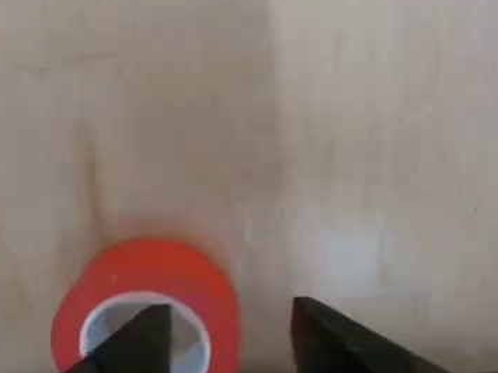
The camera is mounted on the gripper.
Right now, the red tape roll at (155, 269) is 4 cm from the gripper tips.
